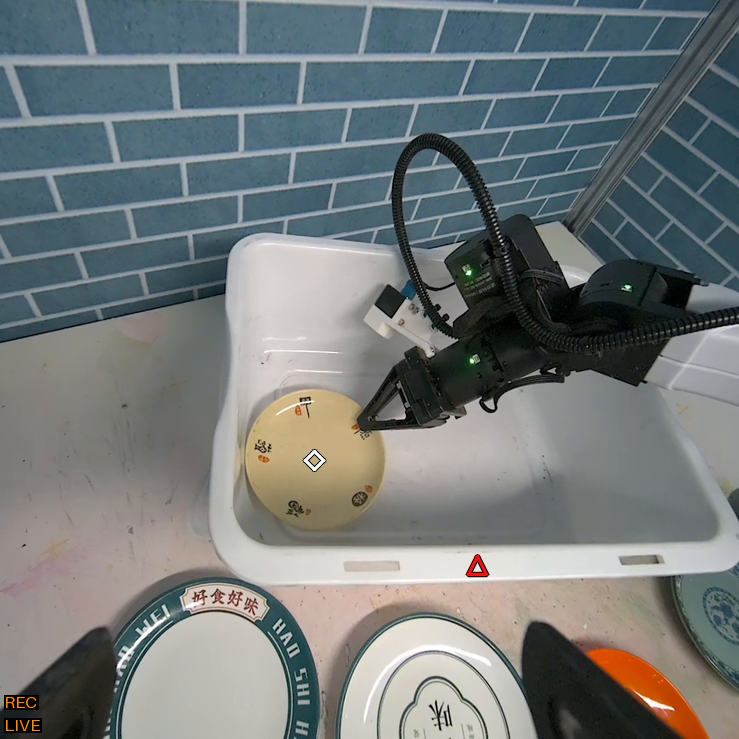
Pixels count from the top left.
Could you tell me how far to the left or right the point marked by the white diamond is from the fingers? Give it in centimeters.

Right by 0.3 centimetres

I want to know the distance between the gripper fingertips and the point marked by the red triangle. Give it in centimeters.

Approx. 22.9 centimetres

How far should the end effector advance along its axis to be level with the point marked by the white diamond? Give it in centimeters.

Approx. 32.2 centimetres

